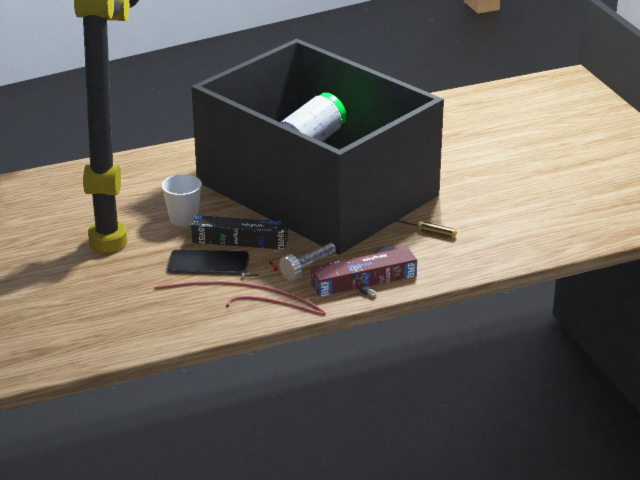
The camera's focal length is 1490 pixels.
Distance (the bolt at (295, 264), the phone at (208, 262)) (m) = 0.18
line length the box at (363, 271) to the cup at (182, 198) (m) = 0.40
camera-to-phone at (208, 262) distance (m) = 2.80
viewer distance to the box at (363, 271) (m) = 2.73
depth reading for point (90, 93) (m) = 2.71
